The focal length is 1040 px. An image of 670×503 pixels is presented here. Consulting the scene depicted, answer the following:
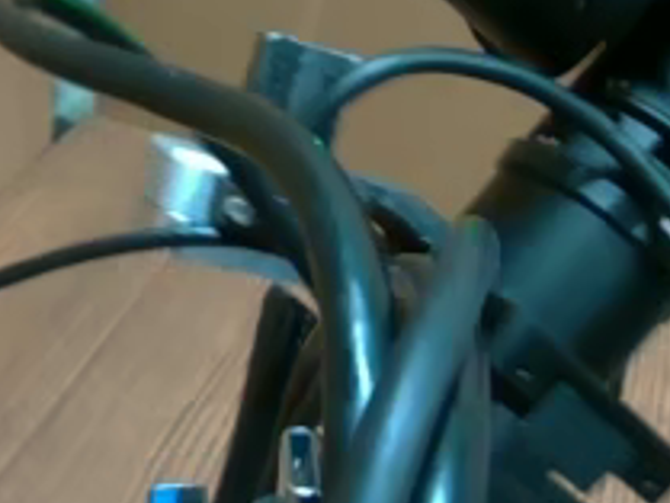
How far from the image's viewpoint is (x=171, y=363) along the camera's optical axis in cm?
79.5

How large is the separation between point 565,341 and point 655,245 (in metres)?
0.031

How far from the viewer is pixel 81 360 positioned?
78.1 cm

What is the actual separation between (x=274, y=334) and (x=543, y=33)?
117mm

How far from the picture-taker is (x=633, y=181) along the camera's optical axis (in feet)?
0.828

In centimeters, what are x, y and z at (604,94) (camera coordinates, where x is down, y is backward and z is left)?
(-3.7, -26.1, -6.4)

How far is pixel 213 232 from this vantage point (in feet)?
0.745

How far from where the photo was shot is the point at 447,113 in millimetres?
946

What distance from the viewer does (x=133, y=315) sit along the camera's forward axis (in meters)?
0.832

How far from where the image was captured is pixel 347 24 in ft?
3.048

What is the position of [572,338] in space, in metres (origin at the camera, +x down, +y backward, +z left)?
(0.021, -0.251, -0.056)

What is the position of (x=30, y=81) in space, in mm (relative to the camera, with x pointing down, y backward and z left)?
(-150, -930, 272)

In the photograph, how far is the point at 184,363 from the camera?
2.616 feet

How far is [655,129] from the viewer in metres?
0.255
